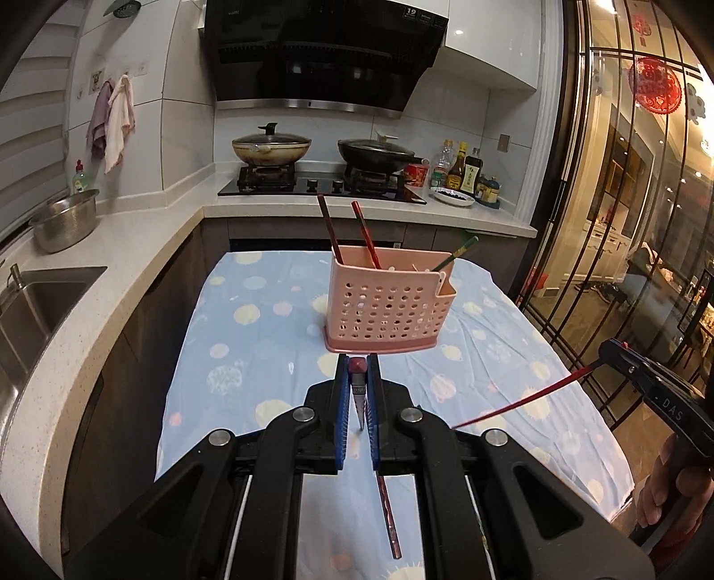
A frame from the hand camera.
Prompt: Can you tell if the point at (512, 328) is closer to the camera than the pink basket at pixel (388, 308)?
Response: Nope

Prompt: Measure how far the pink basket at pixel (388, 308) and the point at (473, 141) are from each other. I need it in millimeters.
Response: Roughly 1450 mm.

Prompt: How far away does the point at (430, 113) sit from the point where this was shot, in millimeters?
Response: Its depth is about 1211 mm.

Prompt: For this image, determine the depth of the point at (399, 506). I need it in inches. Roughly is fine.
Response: Depth: 9 in.

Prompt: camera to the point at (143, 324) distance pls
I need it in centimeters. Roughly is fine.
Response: 42 cm or so.

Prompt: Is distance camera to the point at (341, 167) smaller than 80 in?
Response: Yep

